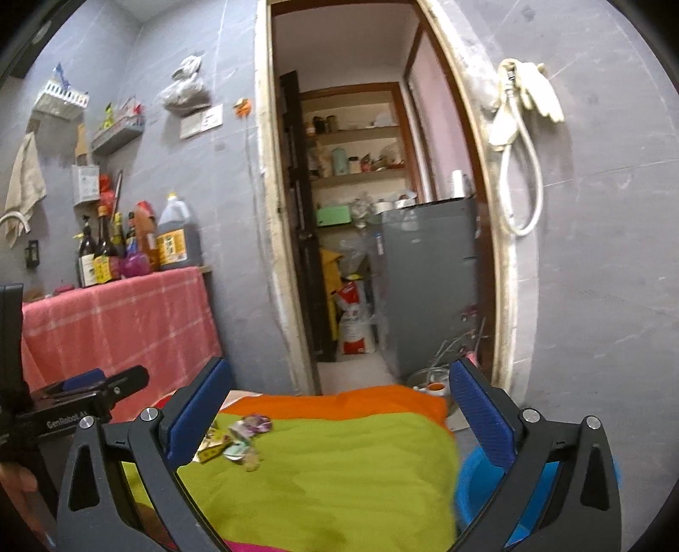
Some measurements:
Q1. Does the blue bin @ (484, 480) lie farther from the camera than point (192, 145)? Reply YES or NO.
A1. NO.

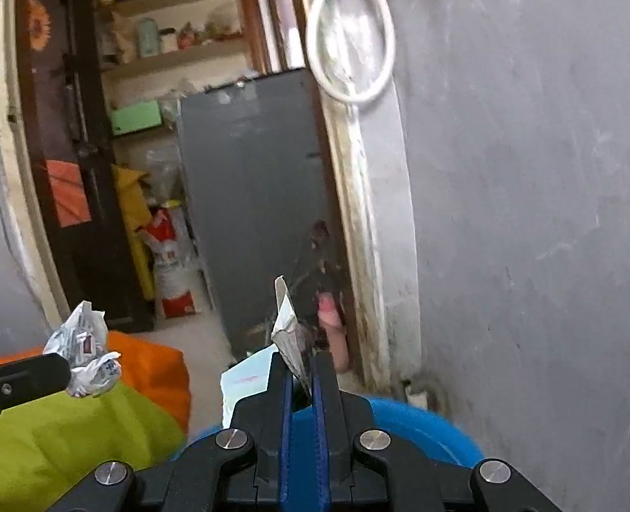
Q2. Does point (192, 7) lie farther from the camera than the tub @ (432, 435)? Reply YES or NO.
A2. YES.

